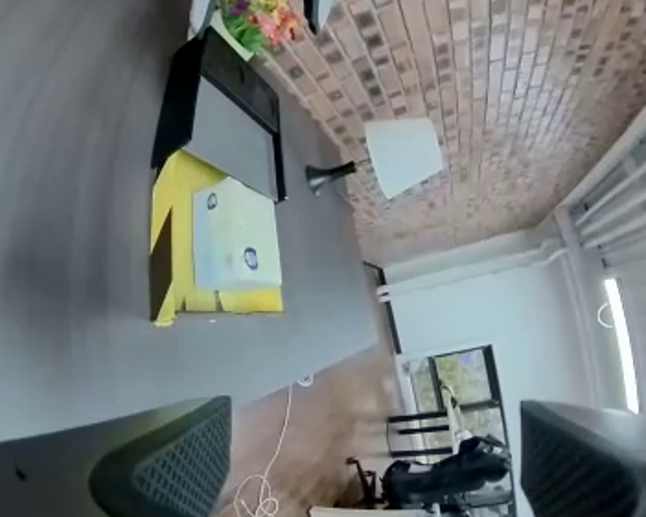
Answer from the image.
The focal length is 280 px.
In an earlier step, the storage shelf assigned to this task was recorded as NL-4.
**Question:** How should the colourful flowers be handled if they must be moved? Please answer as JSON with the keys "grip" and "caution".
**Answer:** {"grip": "hold the container gently rather than the blooms", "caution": "keep it upright and avoid crushing the petals"}

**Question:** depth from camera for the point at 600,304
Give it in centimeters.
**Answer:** 201.0

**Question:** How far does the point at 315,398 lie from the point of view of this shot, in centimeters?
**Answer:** 174.5

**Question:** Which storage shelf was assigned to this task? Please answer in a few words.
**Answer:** Shelf NL-4

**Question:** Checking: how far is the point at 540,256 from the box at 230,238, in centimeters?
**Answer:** 363.0

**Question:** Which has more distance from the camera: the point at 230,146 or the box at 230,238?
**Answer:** point at 230,146

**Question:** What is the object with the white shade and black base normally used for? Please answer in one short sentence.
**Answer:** It is normally used to provide light.

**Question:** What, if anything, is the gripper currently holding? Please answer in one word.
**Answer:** Nothing

